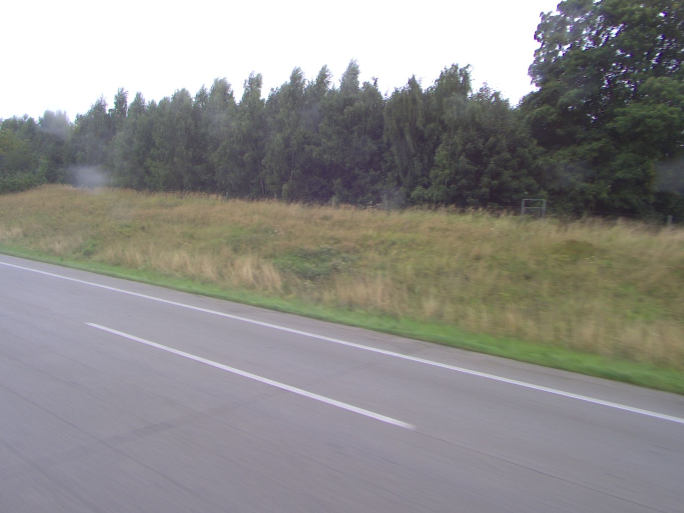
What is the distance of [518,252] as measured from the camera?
61.5 feet

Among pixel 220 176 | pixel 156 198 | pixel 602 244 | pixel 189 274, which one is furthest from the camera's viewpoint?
pixel 220 176

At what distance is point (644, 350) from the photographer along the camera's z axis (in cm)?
1208

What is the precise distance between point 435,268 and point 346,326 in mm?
7456

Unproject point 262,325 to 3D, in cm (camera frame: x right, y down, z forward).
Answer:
(-191, 159, 989)

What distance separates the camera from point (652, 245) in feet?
63.1

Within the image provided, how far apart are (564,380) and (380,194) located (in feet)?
98.5

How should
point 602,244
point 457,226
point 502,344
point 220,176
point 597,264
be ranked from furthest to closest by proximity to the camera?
point 220,176 → point 457,226 → point 602,244 → point 597,264 → point 502,344

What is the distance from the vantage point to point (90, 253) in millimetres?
25304

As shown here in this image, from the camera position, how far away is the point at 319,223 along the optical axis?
85.6ft

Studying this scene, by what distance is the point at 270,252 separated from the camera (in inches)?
842

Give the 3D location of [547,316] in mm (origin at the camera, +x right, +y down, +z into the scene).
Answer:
(6682, 1905, 14109)

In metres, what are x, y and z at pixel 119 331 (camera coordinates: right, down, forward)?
(-3.87, 1.25, 7.12)

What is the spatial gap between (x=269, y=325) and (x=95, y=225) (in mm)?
26662

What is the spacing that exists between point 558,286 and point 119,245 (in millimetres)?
23197

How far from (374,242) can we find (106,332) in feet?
52.4

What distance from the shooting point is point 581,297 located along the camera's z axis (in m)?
15.3

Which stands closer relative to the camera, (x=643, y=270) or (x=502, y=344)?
(x=502, y=344)

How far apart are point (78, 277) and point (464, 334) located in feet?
45.9

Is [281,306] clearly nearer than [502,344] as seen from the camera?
No

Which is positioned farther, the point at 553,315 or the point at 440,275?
the point at 440,275

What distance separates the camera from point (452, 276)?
17391 mm

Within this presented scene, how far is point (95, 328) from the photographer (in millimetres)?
6953
